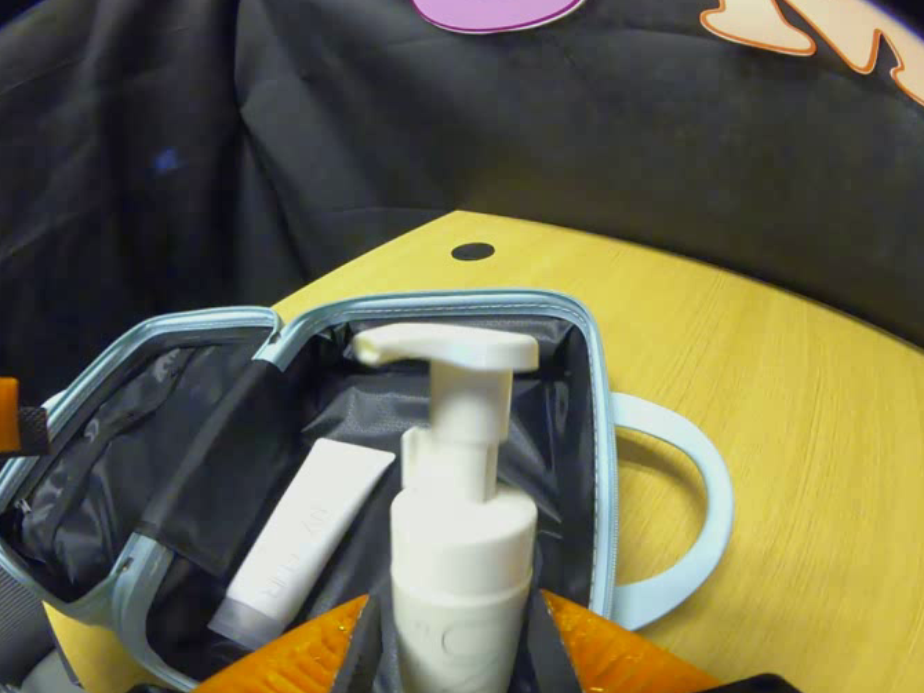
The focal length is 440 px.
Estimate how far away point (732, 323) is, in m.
0.352
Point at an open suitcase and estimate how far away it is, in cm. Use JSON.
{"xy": [599, 453], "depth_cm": 21.1}
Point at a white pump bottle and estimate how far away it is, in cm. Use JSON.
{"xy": [462, 551], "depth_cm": 10.4}
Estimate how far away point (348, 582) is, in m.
0.218
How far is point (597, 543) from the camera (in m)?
0.179
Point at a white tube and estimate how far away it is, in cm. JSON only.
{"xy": [301, 536], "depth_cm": 22.1}
